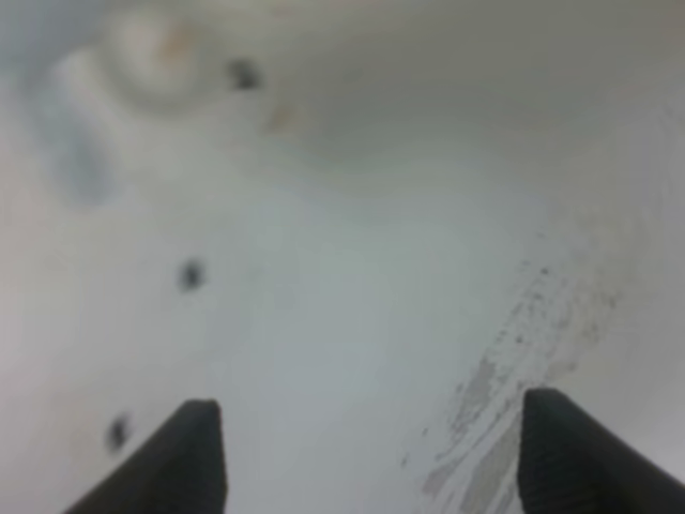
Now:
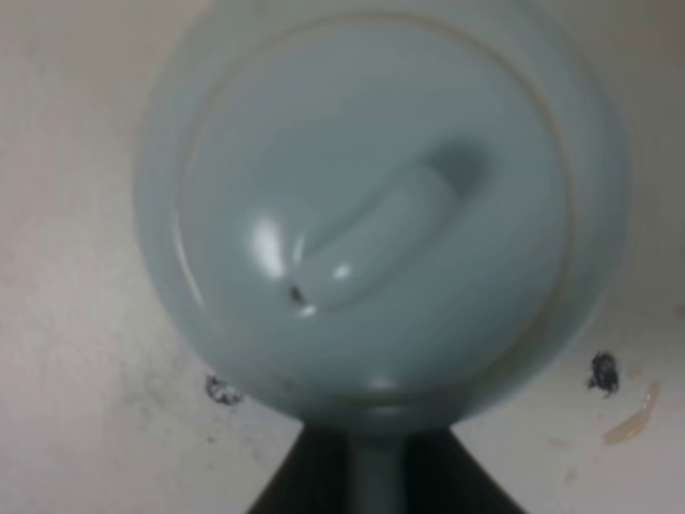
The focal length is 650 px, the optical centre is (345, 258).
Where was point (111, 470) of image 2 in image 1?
out of view
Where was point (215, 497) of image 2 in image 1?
out of view
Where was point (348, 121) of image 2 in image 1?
out of view
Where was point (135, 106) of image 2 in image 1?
out of view
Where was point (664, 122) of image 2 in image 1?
out of view
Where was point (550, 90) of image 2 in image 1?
out of view
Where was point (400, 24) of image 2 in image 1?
out of view
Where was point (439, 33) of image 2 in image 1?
out of view
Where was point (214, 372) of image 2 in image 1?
out of view
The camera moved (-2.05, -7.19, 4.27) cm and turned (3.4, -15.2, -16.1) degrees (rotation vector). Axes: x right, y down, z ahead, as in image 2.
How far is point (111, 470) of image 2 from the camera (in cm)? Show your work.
Same point in image 1: out of view, so can't triangulate
Depth ≈ 17.7 cm
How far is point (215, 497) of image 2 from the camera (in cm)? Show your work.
Same point in image 1: out of view, so can't triangulate
Depth ≈ 17.5 cm
